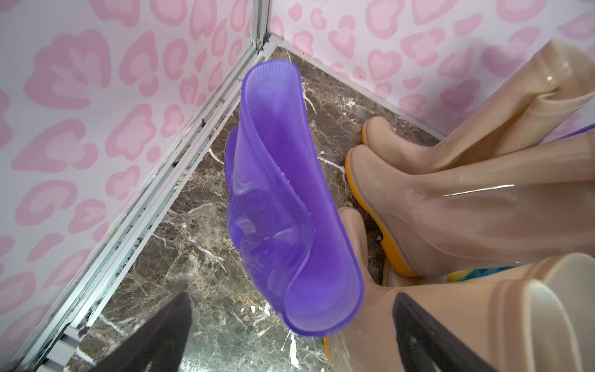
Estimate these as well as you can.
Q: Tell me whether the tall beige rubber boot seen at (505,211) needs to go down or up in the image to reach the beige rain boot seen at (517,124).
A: up
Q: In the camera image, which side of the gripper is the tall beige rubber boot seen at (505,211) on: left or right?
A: right
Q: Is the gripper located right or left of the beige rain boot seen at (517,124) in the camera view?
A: left
